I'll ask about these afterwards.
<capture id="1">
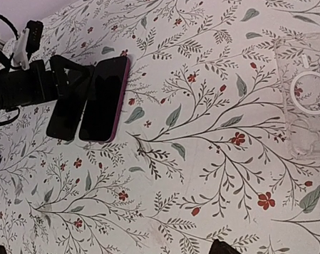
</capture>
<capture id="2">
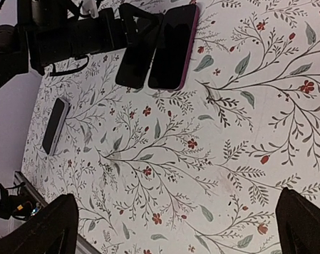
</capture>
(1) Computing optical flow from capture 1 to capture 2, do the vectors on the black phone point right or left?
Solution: Right
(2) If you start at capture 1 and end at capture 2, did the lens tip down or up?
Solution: Down
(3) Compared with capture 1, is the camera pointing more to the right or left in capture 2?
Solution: Left
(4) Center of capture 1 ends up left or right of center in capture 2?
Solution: Right
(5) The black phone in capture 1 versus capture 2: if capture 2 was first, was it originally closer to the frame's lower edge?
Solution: No
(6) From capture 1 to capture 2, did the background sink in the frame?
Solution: No
